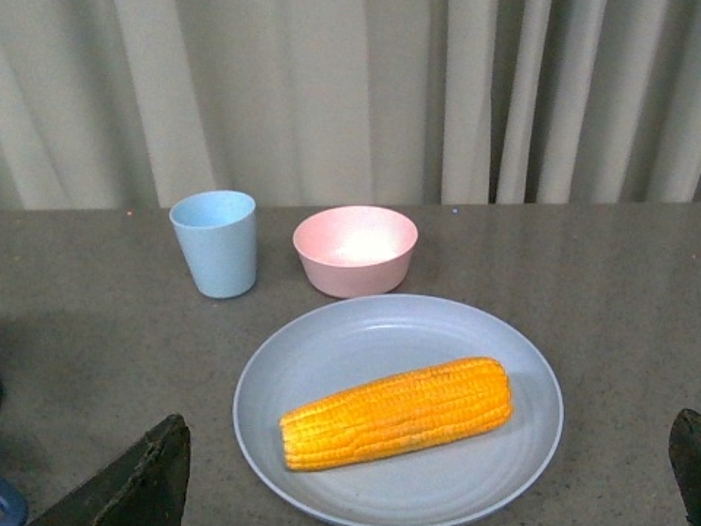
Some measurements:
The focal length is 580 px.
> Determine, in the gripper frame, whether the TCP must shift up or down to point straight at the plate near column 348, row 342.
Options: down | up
down
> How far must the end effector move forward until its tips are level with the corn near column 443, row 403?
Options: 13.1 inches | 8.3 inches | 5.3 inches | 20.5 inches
8.3 inches
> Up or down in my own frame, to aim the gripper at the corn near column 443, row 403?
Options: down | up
down
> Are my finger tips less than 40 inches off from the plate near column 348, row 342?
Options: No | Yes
Yes
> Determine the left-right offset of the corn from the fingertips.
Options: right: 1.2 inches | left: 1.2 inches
right: 1.2 inches
